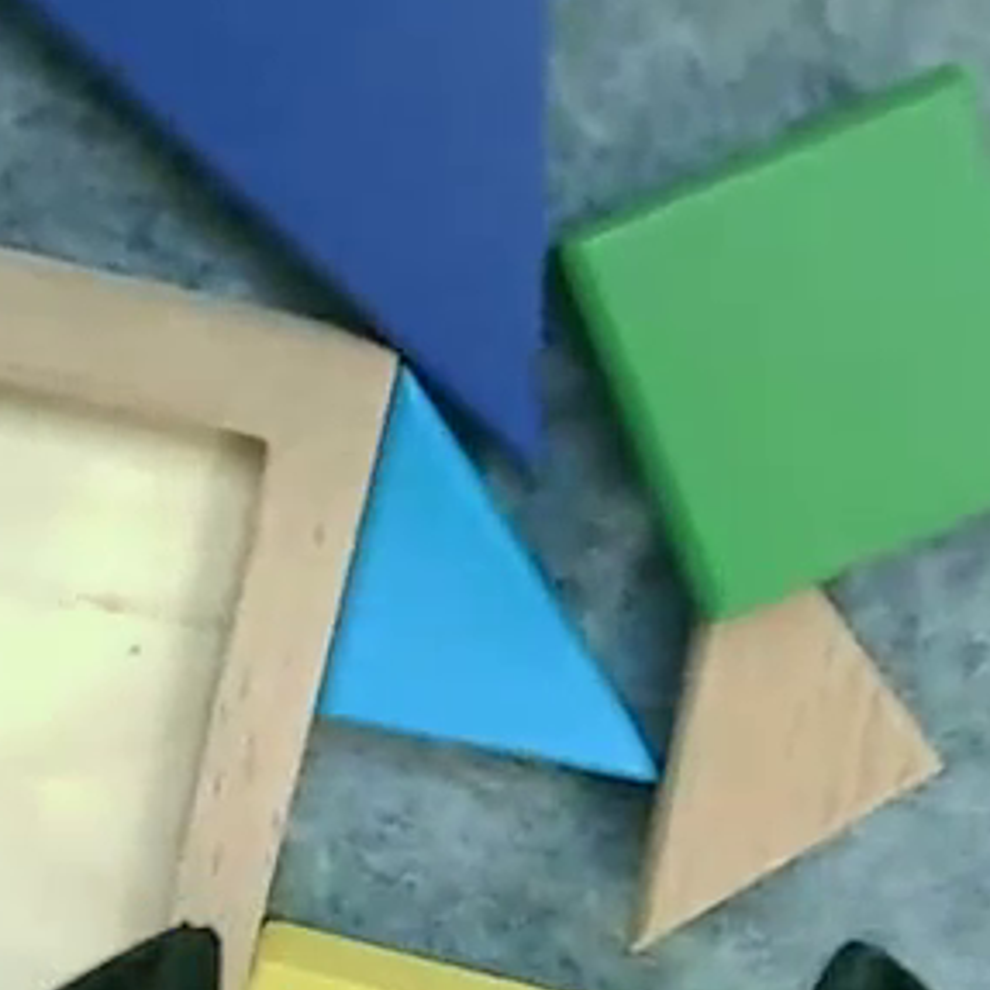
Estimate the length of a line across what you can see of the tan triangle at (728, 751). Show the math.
True size ≈ 2.1 cm
Opposite edges: (684, 676), (792, 860)
Size in pixels = sqrt((792 - 684)^2 + (860 - 676)^2) = 213 px
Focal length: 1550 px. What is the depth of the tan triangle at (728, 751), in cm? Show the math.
Depth = focal length * true size / size in pixels = 1550 * 2.1 / 213 = 15.3 cm
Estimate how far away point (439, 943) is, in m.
0.166
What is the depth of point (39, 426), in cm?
13.9
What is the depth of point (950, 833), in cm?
15.8
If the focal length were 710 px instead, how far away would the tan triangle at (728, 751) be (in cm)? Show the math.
Depth = focal length * true size / size in pixels = 710 * 2.1 / 213 = 7.0 cm
